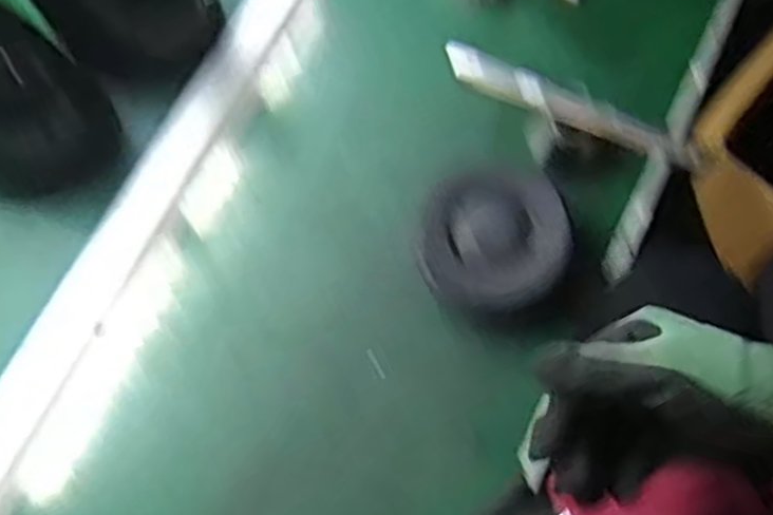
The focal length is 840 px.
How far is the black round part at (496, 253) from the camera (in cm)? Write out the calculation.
Endpoints: (417, 246), (575, 246)
Actual size ~ 12.0 cm
Size in the image = 575 - 417 = 158 px
Depth = focal length * actual size / size in the image = 840 * 12.0 / 158 = 63.8 cm
